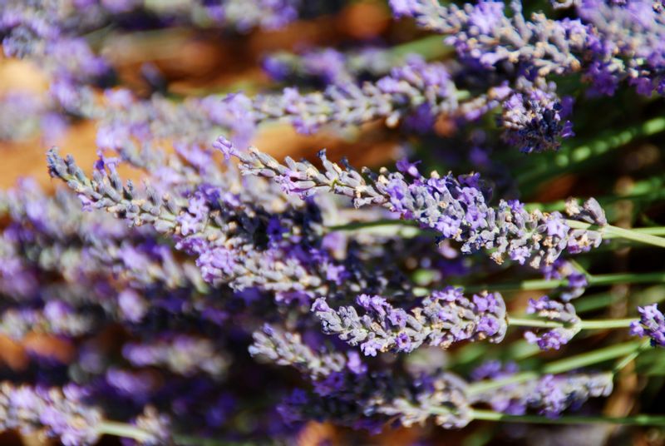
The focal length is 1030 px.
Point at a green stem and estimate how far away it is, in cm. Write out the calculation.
Pixel: (559, 366)
Edges: (467, 389), (642, 344)
Apparent span = √((642 - 467)² + (389 - 344)²) = 181 px
Physical span ≈ 4.5 cm
Depth = focal length · physical span / apparent span = 1030 · 4.5 / 181 = 25.6 cm
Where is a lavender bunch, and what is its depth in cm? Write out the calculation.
Pixel: (440, 207)
Edges: (224, 151), (599, 244)
Apparent span = √((599 - 224)² + (244 - 151)²) = 386 px
Physical span ≈ 7.9 cm
Depth = focal length · physical span / apparent span = 1030 · 7.9 / 386 = 21.1 cm
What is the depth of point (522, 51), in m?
0.23
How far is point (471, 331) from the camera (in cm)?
22.3
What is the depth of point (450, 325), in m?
0.22
